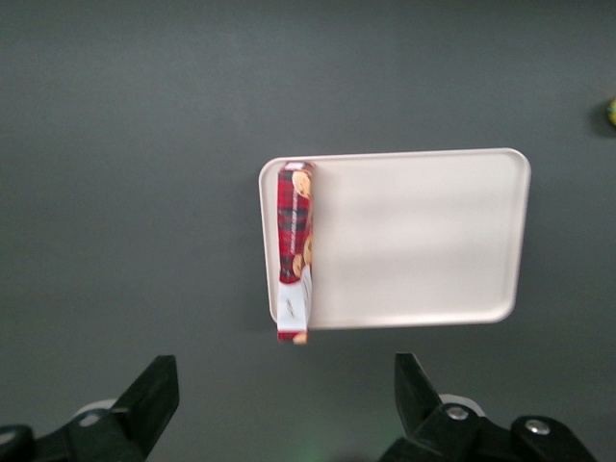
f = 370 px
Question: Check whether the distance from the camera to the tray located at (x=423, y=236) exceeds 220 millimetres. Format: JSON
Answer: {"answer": true}

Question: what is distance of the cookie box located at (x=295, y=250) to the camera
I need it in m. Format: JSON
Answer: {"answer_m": 0.445}

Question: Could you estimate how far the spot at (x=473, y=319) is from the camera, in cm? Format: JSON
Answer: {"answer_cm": 56.1}

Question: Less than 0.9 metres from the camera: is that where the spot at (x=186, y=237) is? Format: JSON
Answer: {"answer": true}

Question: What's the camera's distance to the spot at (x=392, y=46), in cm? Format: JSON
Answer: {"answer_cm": 46.7}

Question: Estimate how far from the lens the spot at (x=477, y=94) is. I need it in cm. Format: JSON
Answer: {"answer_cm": 48.0}

